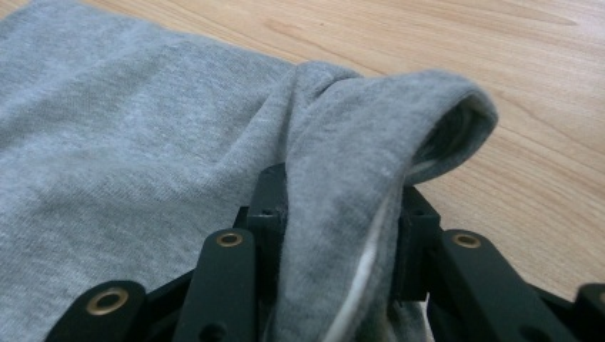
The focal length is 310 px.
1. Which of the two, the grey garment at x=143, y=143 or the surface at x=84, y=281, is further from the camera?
The grey garment at x=143, y=143
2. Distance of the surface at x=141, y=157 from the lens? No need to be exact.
4 in
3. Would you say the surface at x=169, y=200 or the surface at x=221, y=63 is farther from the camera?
The surface at x=221, y=63
